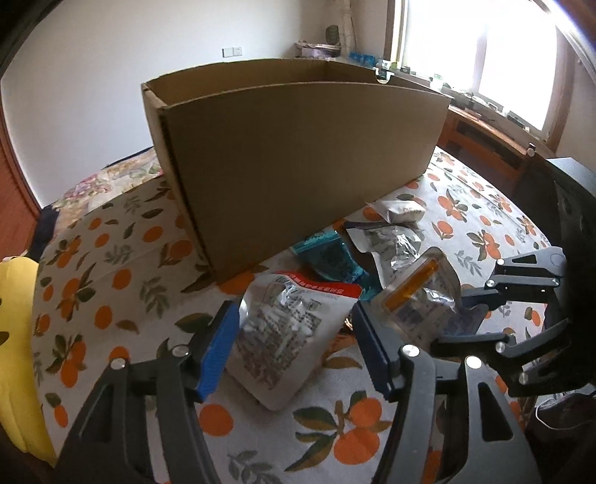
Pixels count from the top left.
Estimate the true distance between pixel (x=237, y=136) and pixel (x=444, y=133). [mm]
1455 millimetres
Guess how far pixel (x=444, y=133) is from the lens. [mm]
1035 millimetres
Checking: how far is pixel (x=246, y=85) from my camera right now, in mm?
263 millimetres
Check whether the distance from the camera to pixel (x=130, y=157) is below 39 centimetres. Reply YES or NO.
NO
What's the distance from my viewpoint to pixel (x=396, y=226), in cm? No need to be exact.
19 centimetres
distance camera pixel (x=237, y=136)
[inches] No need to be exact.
3 inches
